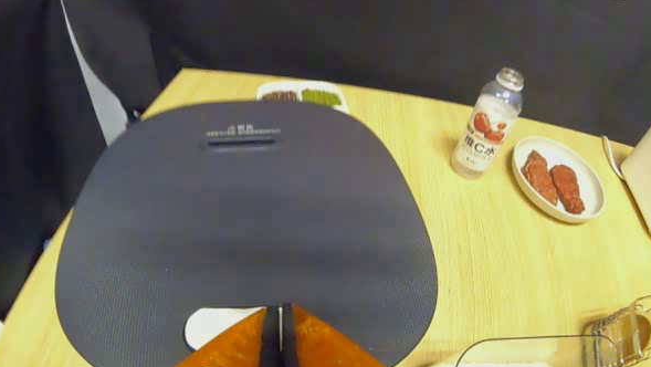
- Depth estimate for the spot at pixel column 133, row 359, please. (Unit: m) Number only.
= 0.12
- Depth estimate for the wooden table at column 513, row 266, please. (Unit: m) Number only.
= 0.43
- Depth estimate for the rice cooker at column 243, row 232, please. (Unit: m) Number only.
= 0.18
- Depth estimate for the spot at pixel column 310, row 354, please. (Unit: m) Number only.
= 0.10
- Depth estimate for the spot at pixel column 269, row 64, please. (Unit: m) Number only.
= 0.75
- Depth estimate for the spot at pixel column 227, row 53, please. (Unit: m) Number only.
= 0.74
